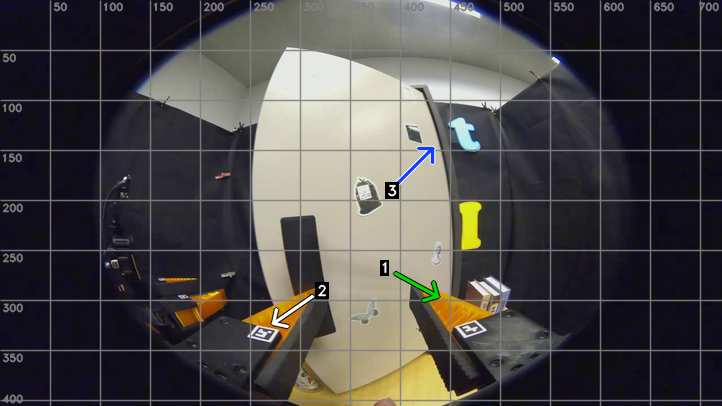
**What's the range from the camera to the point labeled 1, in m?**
about 0.109 metres

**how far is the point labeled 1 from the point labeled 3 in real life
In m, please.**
about 0.316 metres

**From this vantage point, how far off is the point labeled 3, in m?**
about 0.329 metres

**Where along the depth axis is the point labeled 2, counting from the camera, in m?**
about 0.077 metres

